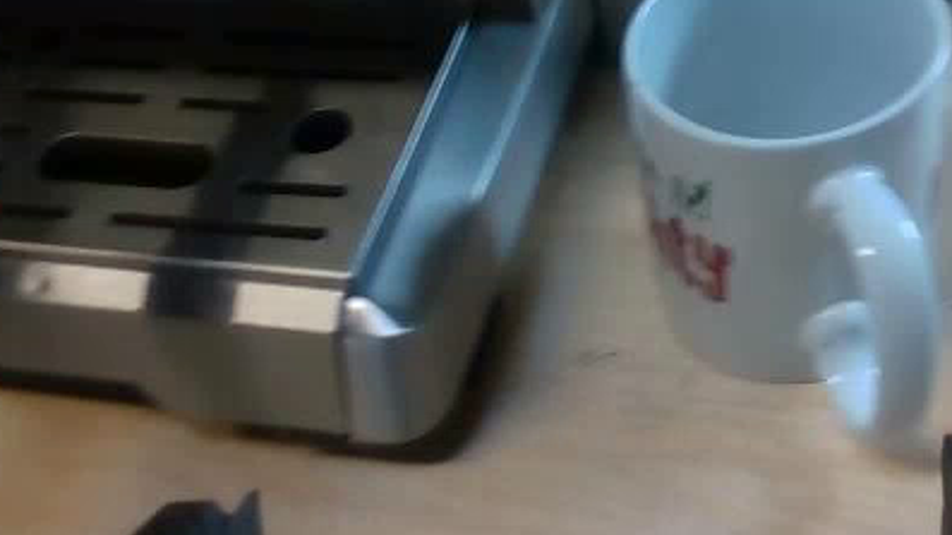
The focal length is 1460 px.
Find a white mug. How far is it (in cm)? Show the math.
Position in the image: (780, 159)
Edge pixels: (643, 187), (935, 200)
Span in pixels = √((935 − 643)² + (200 − 187)²) = 292 px
Actual span ≈ 7.6 cm
Depth = focal length × actual span ÷ span in pixels = 1460 × 7.6 ÷ 292 = 38.0 cm
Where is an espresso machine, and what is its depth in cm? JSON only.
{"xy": [133, 195], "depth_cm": 41.9}
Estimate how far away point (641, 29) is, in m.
0.38
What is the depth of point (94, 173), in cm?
44.0
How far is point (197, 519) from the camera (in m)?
0.10
